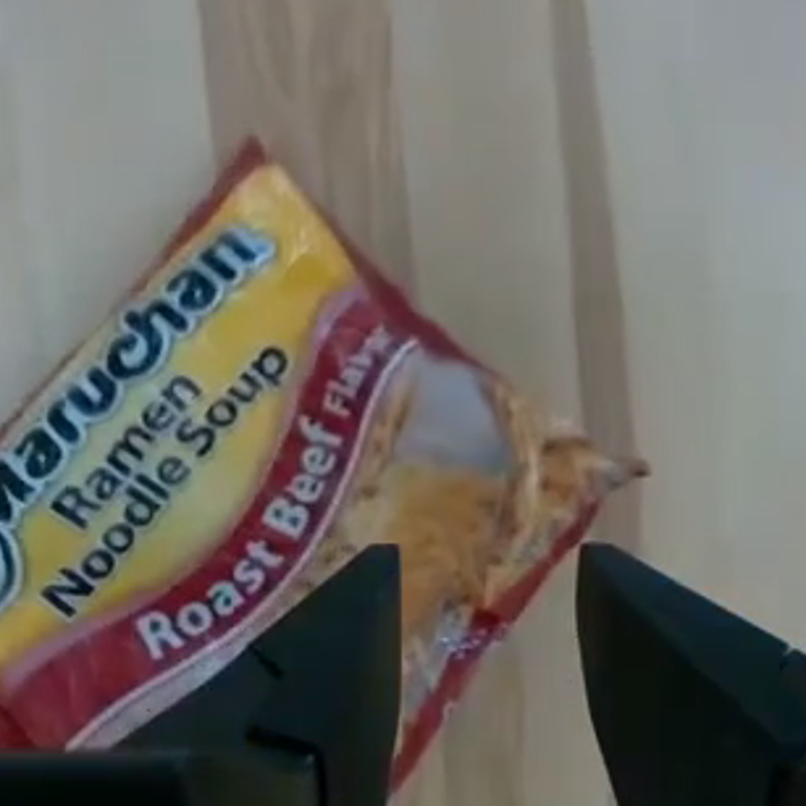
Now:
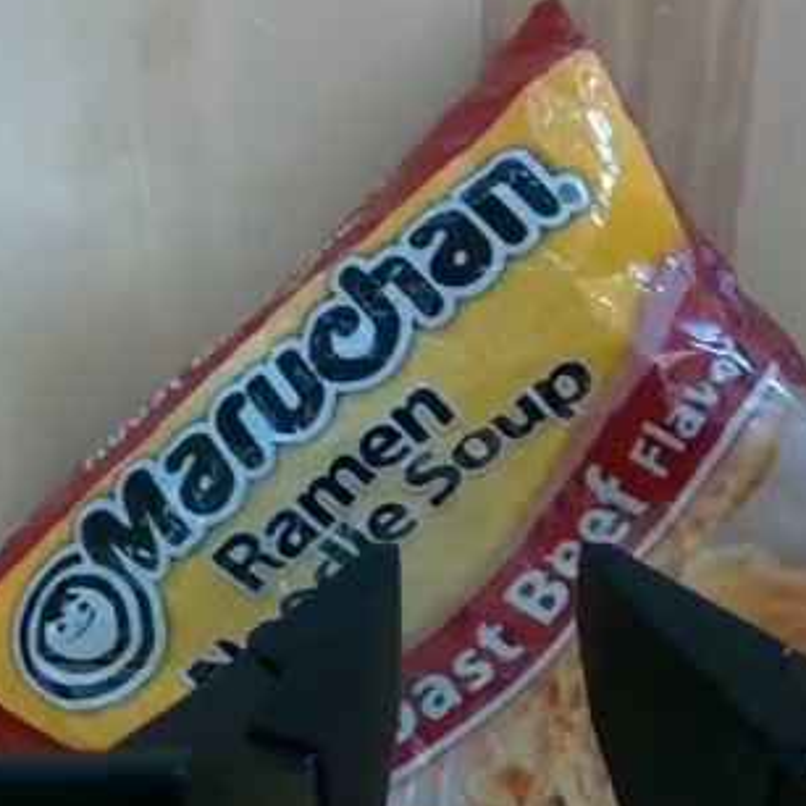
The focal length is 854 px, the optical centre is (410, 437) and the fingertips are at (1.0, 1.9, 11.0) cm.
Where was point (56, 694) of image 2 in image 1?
out of view
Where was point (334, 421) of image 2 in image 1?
[123, 404]
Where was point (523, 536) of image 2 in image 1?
[267, 474]
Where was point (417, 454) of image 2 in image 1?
[181, 419]
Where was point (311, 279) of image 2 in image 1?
[106, 322]
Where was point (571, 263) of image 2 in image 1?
[268, 288]
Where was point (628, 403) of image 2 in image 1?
[314, 370]
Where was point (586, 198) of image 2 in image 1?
[274, 248]
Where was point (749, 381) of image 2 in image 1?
[394, 347]
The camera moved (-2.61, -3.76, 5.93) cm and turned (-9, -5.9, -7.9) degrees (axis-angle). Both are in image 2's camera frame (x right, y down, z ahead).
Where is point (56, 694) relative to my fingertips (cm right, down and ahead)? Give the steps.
In image 1: out of view, so can't triangulate
Depth by eye ≈ 11.7 cm
Right of the camera = (x − centre x) × depth / focal length = (56 − 410) × 11.7 / 854 = -4.8 cm
Down from the camera = (y − centre y) × depth / focal length = (694 − 437) × 11.7 / 854 = 3.5 cm
From the fingertips = (right, down, depth) − fingertips = (-4.8, 3.5, 11.7) − (1.0, 1.9, 11.0) = (-5.8, 1.6, 0.7) cm
Between the fingers? no
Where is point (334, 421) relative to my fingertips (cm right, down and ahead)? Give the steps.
In image 1: (123, 404)
Lens distortion: small
Without the rotation = (123, 404) rotated by (9, 5.9, 7.9) degrees = (229, 238)
Parallax in y = 238 − 421 = -183 px
Pixels from centre = 238 − 437 = -199 px
Depth = (focal length × move down − pixels from centre × move ahead) / parallax = (854 × (-3.76) − (-199) × 5.93) / (-183) = (-3211.04 − (-1180.07)) / (-183) = -2030.97 / (-183) = 11.1 cm
Right of the camera = (x − centre x) × depth / focal length = (334 − 410) × 11.1 / 854 = -1.0 cm
Down from the camera = (y − centre y) × depth / focal length = (421 − 437) × 11.1 / 854 = -0.2 cm
From the fingertips = (right, down, depth) − fingertips = (-1.0, -0.2, 11.1) − (1.0, 1.9, 11.0) = (-2.0, -2.1, 0.1) cm
Between the fingers? no
